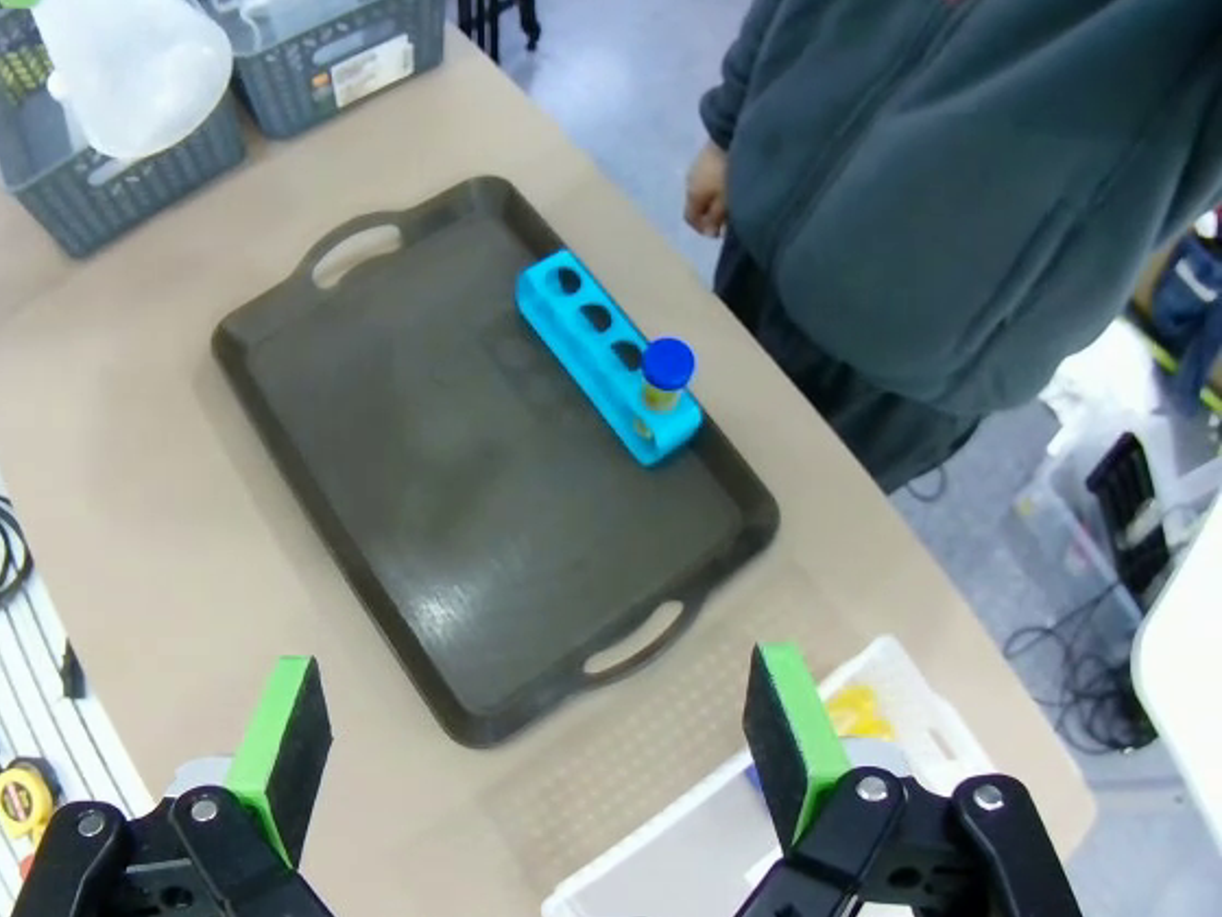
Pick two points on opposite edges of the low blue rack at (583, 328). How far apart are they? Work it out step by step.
Real size ≈ 17.2 cm
Edge pixels: (535, 264), (678, 446)
Size in the image = √((678 - 535)² + (446 - 264)²) = 231 px
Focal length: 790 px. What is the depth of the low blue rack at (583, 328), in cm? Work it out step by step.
Distance from the camera = focal length × real size / size in the image = 790 × 17.2 / 231 = 58.8 cm
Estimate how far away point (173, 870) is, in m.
0.086
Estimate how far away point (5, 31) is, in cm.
64.1
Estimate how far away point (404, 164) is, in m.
0.695
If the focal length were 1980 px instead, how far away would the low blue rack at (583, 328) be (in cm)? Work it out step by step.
Distance from the camera = focal length × real size / size in the image = 1980 × 17.2 / 231 = 147.4 cm
